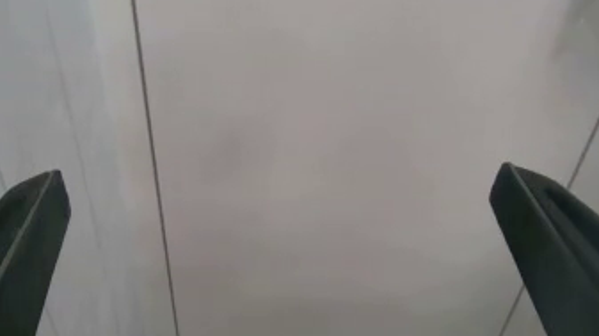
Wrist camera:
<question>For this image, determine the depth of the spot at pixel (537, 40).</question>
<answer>495 mm</answer>
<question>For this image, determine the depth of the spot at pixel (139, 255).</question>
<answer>614 mm</answer>
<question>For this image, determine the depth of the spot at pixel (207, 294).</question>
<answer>661 mm</answer>
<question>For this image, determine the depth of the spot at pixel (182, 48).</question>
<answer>476 mm</answer>
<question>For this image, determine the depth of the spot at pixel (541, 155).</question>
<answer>568 mm</answer>
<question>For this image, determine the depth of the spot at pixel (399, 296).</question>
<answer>682 mm</answer>
